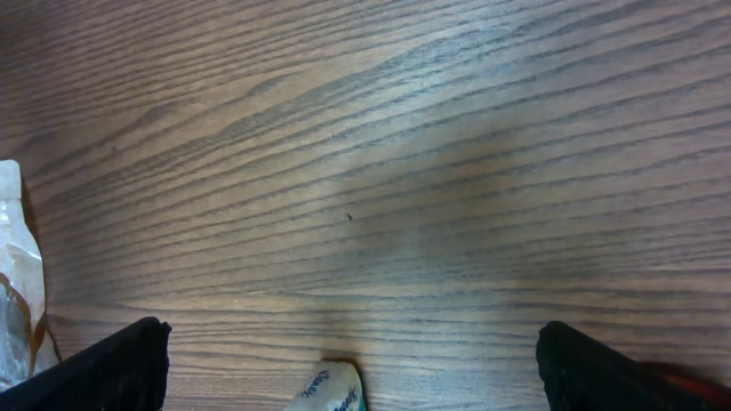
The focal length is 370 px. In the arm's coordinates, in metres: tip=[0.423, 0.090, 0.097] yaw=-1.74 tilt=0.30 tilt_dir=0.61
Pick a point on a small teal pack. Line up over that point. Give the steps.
Small teal pack: at (331, 393)
Spot straight below the gripper: (405, 230)
Gap right in the picture ~ -0.033 m
Gap up in the picture ~ -0.083 m
Picture right, in the arm's axes = (cos(yaw), sin(yaw)) = (cos(-1.74), sin(-1.74)) = (-0.168, -0.986)
Picture up, in the arm's axes = (-sin(yaw), cos(yaw)) = (0.986, -0.168)
Move = gap right * picture right + gap up * picture up = -0.033 * (-0.168, -0.986) + (-0.083) * (0.986, -0.168) = (-0.076, 0.046) m
Goal = tip + move = (0.423, 0.090) + (-0.076, 0.046) = (0.347, 0.136) m
Length of the move = sqrt((-0.076)**2 + 0.046**2) = 0.089 m
Lined up already (within 0.02 m)? 0.089 >= 0.02, so no
